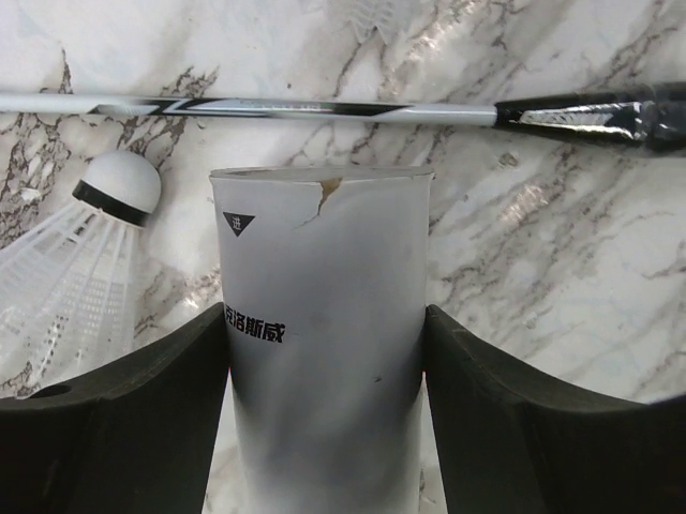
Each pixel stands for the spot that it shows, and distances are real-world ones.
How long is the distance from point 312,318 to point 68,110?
13.0 centimetres

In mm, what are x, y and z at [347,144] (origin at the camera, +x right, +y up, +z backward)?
(1, 46, -164)

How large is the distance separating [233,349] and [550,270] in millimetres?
130

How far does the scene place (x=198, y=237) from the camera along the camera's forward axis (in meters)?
0.174

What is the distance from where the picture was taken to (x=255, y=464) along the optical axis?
0.418ft

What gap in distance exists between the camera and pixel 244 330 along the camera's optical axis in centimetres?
11.6

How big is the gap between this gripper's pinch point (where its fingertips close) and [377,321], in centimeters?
4.1

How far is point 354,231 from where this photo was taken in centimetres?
10.1

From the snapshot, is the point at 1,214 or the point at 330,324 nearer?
the point at 330,324

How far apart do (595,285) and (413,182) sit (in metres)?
0.114

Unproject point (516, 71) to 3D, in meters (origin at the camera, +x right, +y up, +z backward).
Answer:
(0.063, 0.071, -0.155)

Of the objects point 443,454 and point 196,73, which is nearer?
point 443,454

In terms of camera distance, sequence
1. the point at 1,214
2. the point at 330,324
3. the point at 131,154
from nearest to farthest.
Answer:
the point at 330,324
the point at 131,154
the point at 1,214

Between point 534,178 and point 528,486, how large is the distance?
130 millimetres

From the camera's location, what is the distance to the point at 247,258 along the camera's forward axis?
0.356 feet

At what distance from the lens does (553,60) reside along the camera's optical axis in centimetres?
15.4

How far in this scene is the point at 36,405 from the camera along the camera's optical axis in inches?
2.47

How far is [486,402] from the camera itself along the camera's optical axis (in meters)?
0.081

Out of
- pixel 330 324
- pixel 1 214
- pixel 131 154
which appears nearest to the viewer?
pixel 330 324

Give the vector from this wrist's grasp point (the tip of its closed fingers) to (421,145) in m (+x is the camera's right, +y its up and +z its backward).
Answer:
(0.036, 0.064, -0.014)

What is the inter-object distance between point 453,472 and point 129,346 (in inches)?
5.67

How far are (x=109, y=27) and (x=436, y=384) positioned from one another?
0.172m

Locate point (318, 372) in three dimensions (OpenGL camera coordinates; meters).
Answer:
(-0.007, -0.029, -0.110)

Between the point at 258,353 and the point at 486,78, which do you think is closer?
the point at 258,353

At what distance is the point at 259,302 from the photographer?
0.109m

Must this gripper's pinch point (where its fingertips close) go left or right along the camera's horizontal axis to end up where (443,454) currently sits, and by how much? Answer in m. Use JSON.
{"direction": "right", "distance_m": 0.033}

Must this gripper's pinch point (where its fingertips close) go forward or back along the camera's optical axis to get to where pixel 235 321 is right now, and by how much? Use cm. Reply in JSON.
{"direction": "back", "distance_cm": 3.0}
